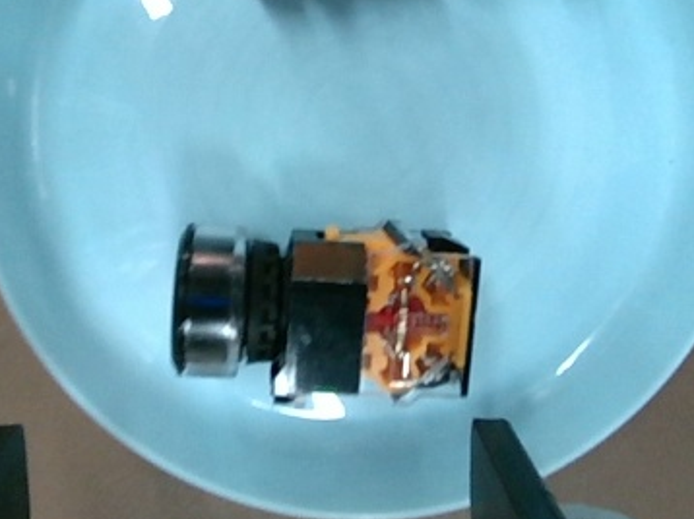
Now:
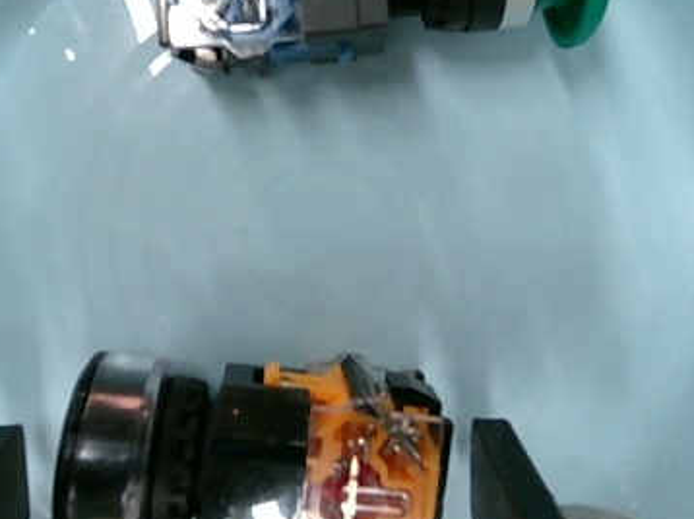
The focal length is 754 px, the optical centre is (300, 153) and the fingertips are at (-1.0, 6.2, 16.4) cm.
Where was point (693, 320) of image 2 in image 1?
[666, 180]
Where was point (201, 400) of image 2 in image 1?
[276, 255]
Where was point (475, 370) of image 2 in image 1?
[492, 228]
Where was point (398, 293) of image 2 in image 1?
[427, 169]
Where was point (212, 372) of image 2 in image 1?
[279, 237]
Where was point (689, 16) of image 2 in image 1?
out of view
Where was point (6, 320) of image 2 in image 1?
[105, 205]
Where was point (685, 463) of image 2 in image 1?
[658, 294]
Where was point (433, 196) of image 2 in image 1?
[452, 87]
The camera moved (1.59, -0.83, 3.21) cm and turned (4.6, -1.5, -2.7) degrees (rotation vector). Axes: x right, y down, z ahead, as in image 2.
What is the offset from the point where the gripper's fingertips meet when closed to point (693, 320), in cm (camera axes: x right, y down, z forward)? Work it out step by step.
In image 1: (666, 180)
Lens distortion: small
Corrected for the turn = (666, 180) rotated by (-4.6, 1.5, 2.7) degrees = (690, 260)
Shift in y = 260 - 320 = -60 px
Pixels from centre = 260 - 153 = 107 px
Depth = (focal length * move down - pixels from centre * move ahead) / shift = (754 * (-0.83) - 107 * 3.21) / (-60) = (-625.82 - 343.47) / (-60) = -969.29 / (-60) = 16.2 cm
Right of the camera = (x - centre x) * depth / focal length = (693 - 300) * 16.2 / 754 = 8.4 cm
Down from the camera = (y - centre y) * depth / focal length = (320 - 153) * 16.2 / 754 = 3.6 cm
From the fingertips = (right, down, depth) - fingertips = (8.4, 3.6, 16.2) - (-1.0, 6.2, 16.4) = (9.4, -2.6, -0.2) cm
Between the fingers? no
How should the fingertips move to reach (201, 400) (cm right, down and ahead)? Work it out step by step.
In image 1: (276, 255)
Lens distortion: small
Corrected for the turn = (276, 255) rotated by (-4.6, 1.5, 2.7) degrees = (289, 317)
Shift in x = 289 - 201 = 88 px
Pixels from centre = 289 - 300 = -11 px
Depth = (focal length * move right - pixels from centre * move ahead) / shift = (754 * 1.59 - (-11) * 3.21) / 88 = (1198.86 - (-35.31)) / 88 = 1234.17 / 88 = 14.0 cm
Right of the camera = (x - centre x) * depth / focal length = (201 - 300) * 14.0 / 754 = -1.8 cm
Down from the camera = (y - centre y) * depth / focal length = (400 - 153) * 14.0 / 754 = 4.6 cm
From the fingertips = (right, down, depth) - fingertips = (-1.8, 4.6, 14.0) - (-1.0, 6.2, 16.4) = (-0.8, -1.6, -2.4) cm
Between the fingers? maybe
